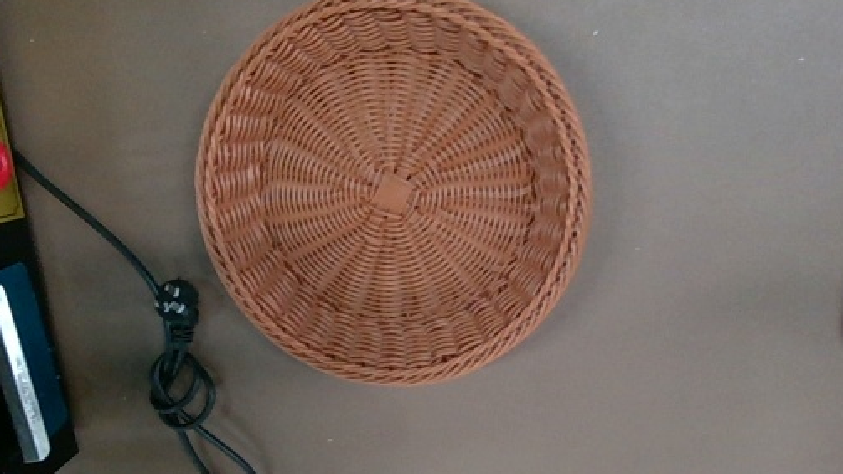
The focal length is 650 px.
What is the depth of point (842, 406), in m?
0.548
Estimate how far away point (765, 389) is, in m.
0.550
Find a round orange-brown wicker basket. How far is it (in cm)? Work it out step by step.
Pixel: (394, 175)
Endpoints: (196, 185), (589, 185)
Size in the image = 589 − 196 = 393 px
True size ≈ 28.9 cm
Depth = focal length × true size / size in the image = 650 × 28.9 / 393 = 47.8 cm
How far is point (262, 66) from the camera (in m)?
0.466
